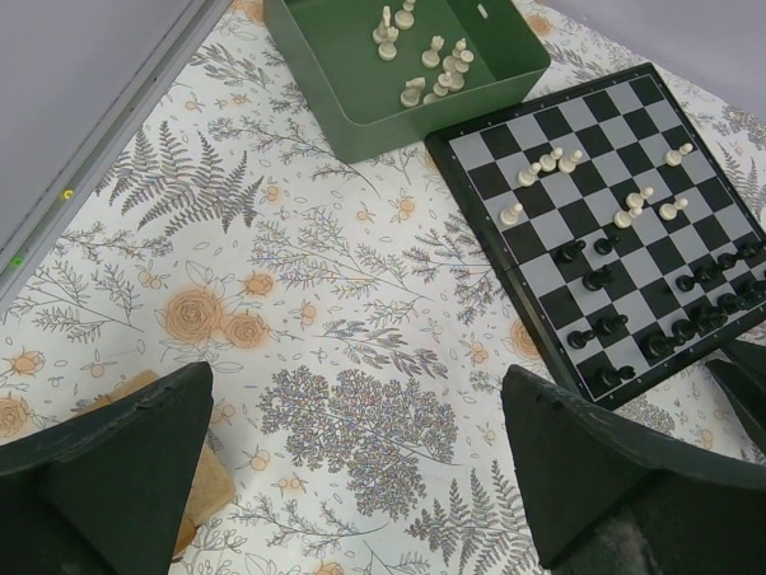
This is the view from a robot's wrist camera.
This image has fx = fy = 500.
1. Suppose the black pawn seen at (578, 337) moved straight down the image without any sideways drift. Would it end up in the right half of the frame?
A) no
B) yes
B)
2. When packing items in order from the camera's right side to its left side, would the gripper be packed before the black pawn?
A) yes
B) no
B)
